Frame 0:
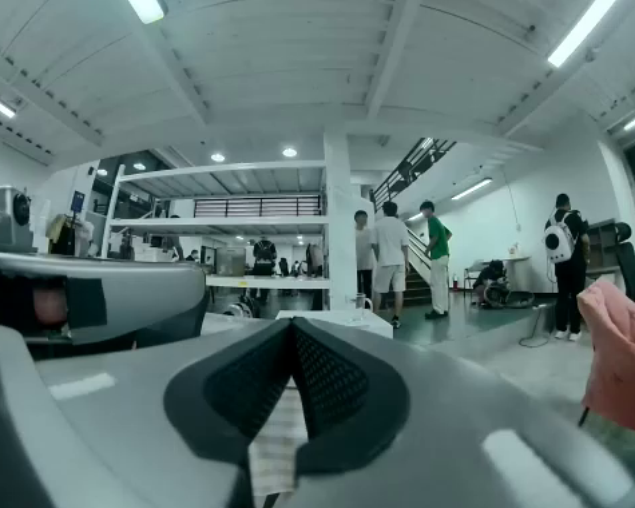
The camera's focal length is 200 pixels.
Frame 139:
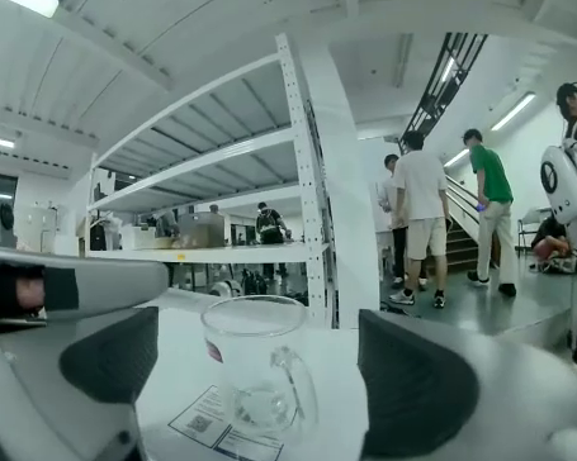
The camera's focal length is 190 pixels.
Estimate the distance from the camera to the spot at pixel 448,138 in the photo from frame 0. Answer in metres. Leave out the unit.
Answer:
2.04
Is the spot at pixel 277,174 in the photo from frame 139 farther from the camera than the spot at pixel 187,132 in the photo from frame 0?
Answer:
No
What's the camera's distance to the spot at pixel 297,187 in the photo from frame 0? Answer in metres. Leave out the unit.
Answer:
1.80
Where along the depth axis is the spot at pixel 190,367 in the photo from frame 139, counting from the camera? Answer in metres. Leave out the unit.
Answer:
0.19
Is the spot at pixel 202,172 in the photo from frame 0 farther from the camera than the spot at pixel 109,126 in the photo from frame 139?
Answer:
No
